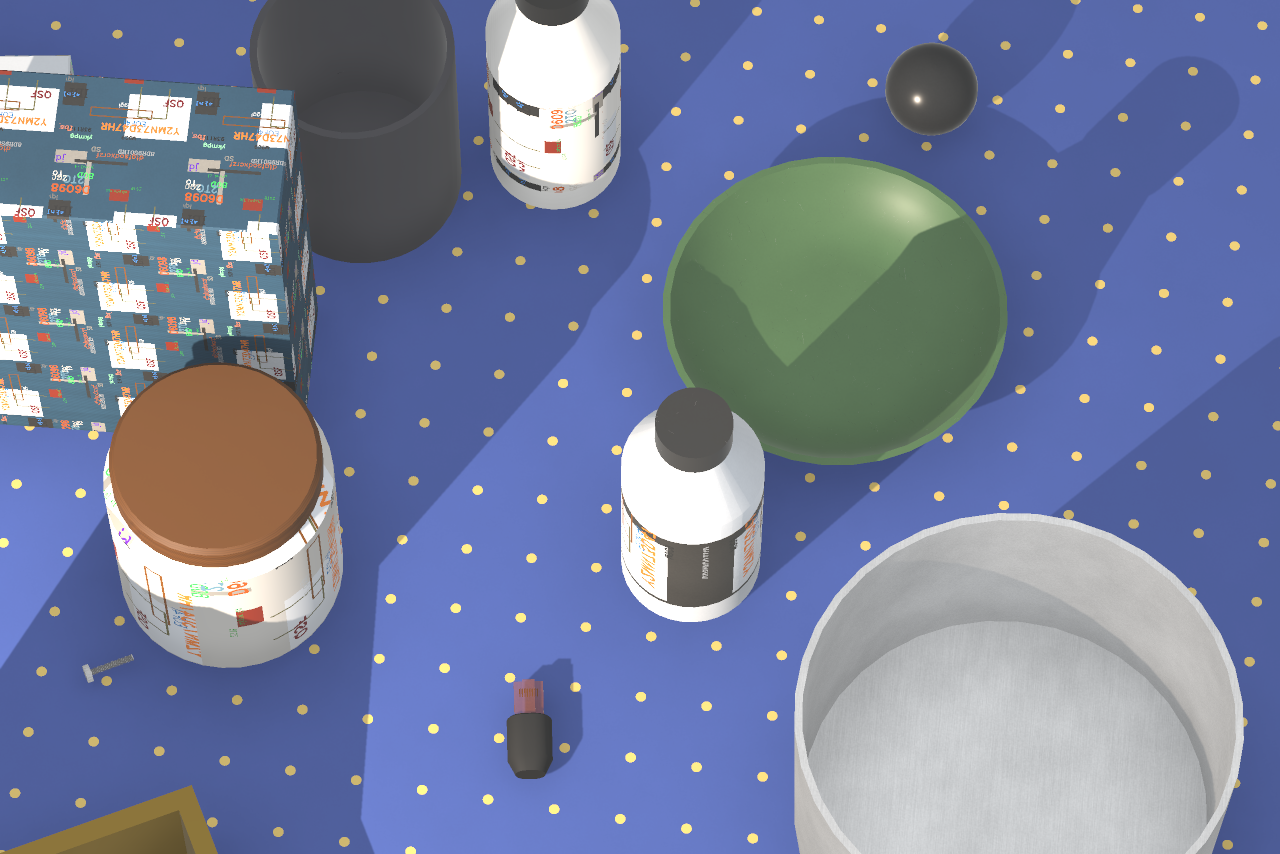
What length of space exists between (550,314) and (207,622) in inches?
8.37

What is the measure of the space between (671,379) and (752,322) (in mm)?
41

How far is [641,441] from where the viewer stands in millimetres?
2199

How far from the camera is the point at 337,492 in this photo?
229.9 centimetres

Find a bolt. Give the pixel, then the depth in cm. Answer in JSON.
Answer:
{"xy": [104, 667], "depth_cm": 226.1}

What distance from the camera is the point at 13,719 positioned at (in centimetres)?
225.6

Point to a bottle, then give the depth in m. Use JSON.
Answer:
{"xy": [691, 507], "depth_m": 2.190}

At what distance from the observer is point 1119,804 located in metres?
2.238

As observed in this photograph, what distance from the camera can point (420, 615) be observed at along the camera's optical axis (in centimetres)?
227.6

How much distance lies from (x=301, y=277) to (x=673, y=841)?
0.266 m

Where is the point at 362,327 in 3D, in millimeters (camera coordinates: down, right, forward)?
(-41, -113, 2331)

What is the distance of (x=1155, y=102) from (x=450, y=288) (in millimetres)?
305

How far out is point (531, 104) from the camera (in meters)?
2.277

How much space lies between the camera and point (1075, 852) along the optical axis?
2229 mm

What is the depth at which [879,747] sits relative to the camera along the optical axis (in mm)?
2248

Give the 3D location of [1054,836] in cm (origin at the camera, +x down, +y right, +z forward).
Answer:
(16.0, 16.2, 223.2)

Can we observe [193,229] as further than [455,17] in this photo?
No
